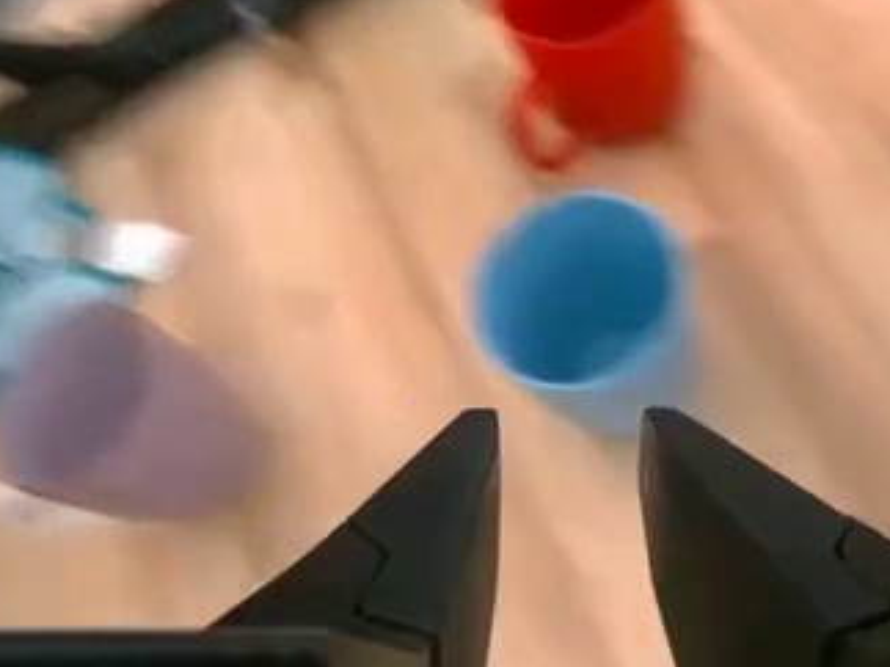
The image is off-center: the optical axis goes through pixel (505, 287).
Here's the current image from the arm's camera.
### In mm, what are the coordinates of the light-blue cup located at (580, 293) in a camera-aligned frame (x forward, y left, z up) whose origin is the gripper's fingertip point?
(271, -24, 17)

